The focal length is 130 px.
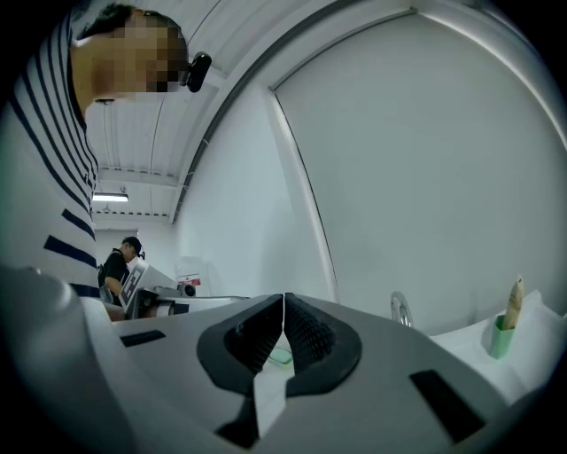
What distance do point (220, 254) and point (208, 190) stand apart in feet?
2.108

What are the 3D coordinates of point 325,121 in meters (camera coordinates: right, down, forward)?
(0.214, -0.548, 0.569)

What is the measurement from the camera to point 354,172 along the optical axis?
0.487 metres

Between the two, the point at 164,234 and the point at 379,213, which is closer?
the point at 379,213

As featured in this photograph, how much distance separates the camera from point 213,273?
1014mm

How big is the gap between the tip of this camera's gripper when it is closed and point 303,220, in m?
0.432

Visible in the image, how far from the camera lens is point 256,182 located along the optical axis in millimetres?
642

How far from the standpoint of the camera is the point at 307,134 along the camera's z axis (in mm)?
641

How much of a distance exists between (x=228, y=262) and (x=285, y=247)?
515mm

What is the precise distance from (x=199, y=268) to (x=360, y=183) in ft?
4.146

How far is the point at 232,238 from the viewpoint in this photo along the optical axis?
783 mm

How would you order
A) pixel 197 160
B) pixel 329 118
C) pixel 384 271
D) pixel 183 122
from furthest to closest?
pixel 197 160 > pixel 183 122 > pixel 329 118 > pixel 384 271

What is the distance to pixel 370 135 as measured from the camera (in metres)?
0.434

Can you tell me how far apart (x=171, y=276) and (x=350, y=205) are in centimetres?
386.5

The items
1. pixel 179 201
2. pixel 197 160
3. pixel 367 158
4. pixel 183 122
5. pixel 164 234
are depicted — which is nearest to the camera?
pixel 367 158

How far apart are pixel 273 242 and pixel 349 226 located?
313 mm

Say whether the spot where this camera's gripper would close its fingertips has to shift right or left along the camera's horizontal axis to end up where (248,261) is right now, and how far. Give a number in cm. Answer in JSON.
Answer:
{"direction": "left", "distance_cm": 17.6}

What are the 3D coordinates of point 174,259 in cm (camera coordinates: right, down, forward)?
(-274.8, 80.1, 275.9)

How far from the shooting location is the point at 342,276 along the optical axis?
0.502 metres

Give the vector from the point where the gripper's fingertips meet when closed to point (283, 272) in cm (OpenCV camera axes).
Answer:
(0.3, 12.5, 40.4)

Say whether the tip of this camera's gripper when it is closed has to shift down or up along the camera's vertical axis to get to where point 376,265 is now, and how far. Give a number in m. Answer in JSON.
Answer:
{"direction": "down", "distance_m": 0.085}

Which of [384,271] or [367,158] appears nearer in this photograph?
[384,271]

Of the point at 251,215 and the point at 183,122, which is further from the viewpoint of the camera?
the point at 183,122

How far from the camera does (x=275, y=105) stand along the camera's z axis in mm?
774

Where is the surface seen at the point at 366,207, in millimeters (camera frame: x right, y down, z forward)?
(310, -77, 457)

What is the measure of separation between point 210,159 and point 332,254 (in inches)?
56.98

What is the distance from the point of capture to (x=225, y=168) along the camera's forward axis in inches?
36.18
